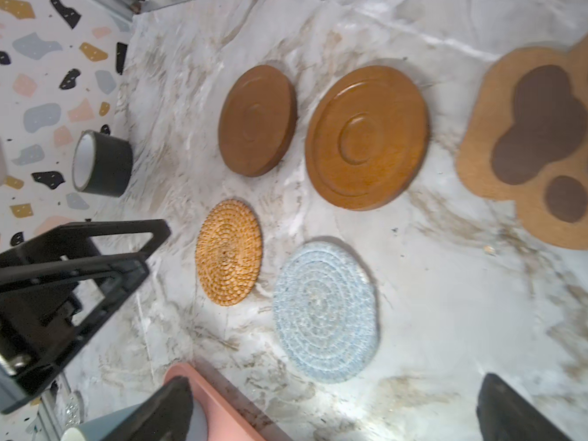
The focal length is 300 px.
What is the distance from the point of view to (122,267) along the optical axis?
18.7 cm

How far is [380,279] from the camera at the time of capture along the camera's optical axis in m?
0.220

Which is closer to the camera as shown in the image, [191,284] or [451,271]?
[451,271]

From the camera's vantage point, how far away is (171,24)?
479mm

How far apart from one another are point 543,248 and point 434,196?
7.2cm

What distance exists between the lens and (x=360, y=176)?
0.230 m

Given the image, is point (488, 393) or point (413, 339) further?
point (413, 339)

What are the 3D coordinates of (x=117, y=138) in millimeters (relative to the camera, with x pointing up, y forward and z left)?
(123, 524, 279)

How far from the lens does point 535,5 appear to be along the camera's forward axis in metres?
0.168

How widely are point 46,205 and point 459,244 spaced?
0.709m

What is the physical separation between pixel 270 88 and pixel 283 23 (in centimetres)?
7.2

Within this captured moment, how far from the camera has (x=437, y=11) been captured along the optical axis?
210 mm

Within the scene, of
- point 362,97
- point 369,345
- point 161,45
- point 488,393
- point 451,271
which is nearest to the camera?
point 488,393

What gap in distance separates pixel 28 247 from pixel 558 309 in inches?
13.56

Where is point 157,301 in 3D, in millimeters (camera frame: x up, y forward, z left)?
(-102, 426, 178)

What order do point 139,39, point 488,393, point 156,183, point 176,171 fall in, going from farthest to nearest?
point 139,39 → point 156,183 → point 176,171 → point 488,393

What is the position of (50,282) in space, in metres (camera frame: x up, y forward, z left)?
(-0.030, 0.173, 0.124)

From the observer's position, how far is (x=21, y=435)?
2.211 feet

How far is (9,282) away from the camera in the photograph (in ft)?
0.551

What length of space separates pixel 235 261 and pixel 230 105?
162 millimetres

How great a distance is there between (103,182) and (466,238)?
0.514 meters

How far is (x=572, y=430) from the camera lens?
0.138 metres

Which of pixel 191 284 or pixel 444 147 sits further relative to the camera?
pixel 191 284
